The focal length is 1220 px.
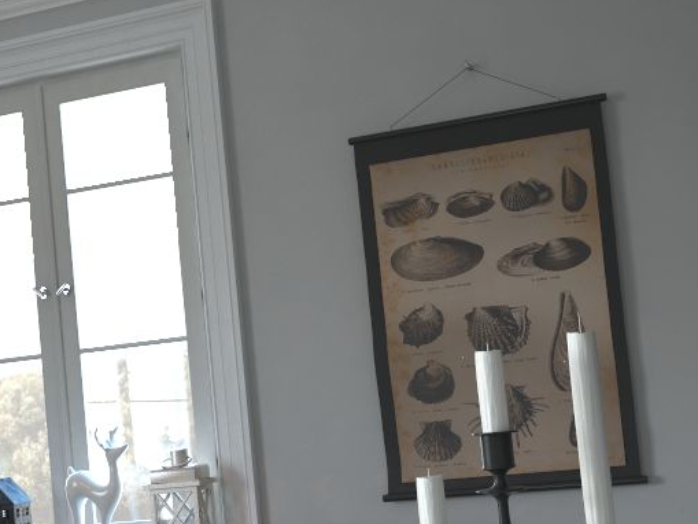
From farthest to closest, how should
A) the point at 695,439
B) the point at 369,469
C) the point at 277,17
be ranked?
the point at 277,17 → the point at 369,469 → the point at 695,439

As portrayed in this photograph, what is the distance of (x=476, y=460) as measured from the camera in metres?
3.63

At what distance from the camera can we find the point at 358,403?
12.4 feet

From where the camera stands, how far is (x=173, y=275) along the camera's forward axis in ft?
13.4

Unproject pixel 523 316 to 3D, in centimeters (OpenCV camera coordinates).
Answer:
(52, 16, 362)

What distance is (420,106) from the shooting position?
151 inches

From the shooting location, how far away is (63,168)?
4.25 metres

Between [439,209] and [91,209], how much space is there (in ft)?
4.13

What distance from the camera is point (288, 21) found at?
13.1ft

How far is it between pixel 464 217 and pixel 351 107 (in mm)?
526

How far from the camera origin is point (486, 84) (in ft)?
12.4

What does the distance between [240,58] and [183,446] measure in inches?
50.9

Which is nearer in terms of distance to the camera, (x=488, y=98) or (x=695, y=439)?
(x=695, y=439)

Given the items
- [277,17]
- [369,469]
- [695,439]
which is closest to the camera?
[695,439]

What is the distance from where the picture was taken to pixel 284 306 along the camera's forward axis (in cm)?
390

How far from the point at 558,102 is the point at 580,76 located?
113 mm

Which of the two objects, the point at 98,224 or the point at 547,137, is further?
the point at 98,224

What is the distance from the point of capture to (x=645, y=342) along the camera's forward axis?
11.6ft

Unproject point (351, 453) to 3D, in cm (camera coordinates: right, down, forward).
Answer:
(1, 60, 378)

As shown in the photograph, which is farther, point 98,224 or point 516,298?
point 98,224

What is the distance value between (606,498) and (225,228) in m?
2.85

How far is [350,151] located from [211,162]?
18.6 inches

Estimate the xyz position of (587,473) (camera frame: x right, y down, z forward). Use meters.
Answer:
(0.24, 0.21, 1.21)
